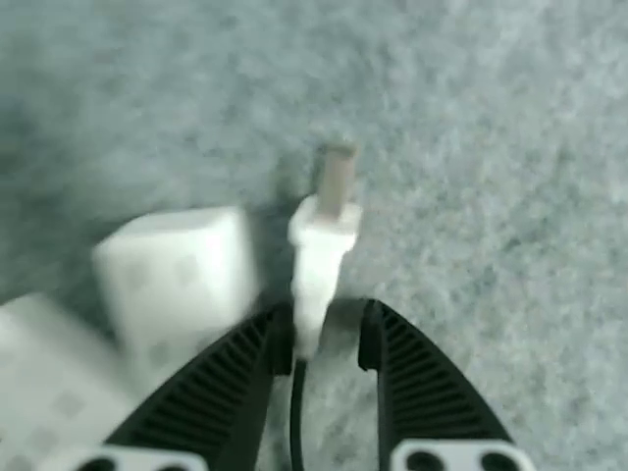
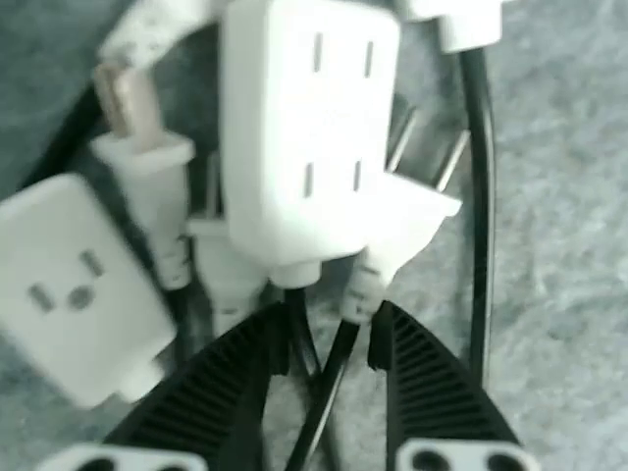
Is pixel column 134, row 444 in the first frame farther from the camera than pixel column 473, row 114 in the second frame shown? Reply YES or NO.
NO.

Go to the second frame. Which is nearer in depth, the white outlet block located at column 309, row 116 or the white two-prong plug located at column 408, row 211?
The white outlet block.

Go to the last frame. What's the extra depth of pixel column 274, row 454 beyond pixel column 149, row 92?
0.048 meters.

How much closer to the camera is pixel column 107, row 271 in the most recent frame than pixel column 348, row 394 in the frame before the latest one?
0.030 meters.

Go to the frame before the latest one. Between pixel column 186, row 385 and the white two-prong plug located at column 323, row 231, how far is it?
0.044 meters.

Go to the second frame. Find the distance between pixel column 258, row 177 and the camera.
0.084 meters.

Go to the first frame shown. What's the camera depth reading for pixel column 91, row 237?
0.122 meters.

